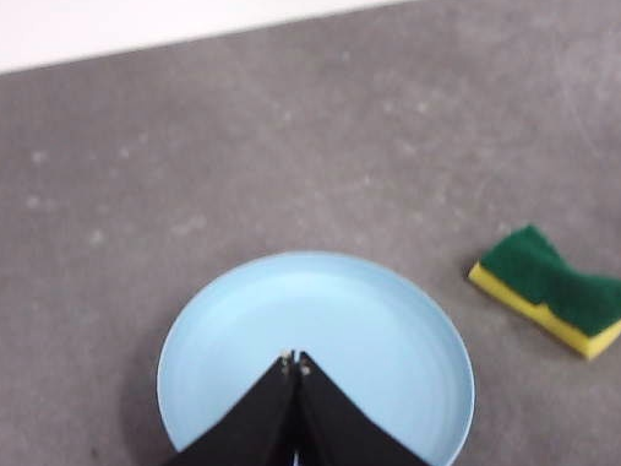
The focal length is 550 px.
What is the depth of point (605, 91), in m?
0.67
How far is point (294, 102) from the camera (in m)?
0.63
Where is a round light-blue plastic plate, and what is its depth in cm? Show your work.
Location: (376, 334)
Edges: (164, 343), (471, 369)
Apparent size = √((471 − 164)² + (369 − 343)²) = 308 px
True size ≈ 20.1 cm
Depth = focal length × true size ÷ apparent size = 550 × 20.1 ÷ 308 = 35.9 cm
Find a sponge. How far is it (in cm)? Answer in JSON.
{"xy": [586, 309], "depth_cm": 38.5}
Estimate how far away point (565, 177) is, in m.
0.55
